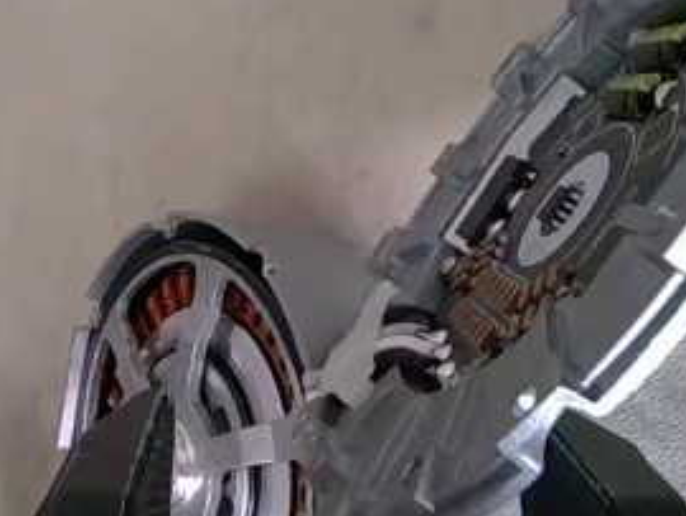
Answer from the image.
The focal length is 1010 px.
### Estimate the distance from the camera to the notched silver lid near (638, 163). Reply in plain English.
Roughly 9.8 cm.

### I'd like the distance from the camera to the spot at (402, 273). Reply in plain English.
It's 13.3 cm away.

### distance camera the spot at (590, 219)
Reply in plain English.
About 10.0 cm.

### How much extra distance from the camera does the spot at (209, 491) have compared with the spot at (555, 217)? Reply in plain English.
Around 4.4 cm, I think.

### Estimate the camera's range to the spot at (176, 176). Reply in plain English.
About 24.0 cm from the camera.

